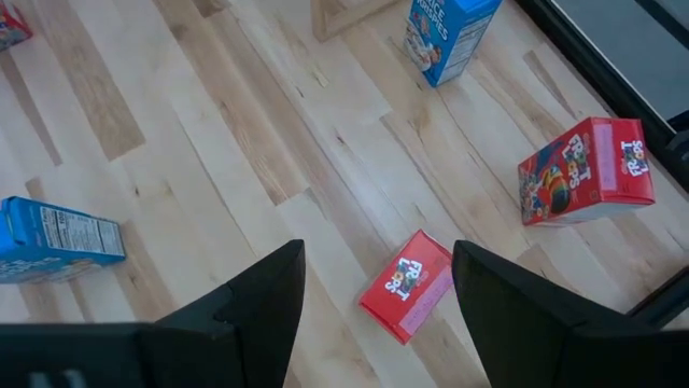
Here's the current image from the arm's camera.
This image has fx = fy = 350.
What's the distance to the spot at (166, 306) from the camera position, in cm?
About 36.3 centimeters

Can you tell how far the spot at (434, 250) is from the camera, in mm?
About 253 millimeters

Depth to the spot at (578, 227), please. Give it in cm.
About 38.6 centimeters

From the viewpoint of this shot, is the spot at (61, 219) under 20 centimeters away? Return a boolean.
False

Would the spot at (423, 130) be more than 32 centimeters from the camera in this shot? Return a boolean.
True

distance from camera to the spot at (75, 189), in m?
About 0.394 meters

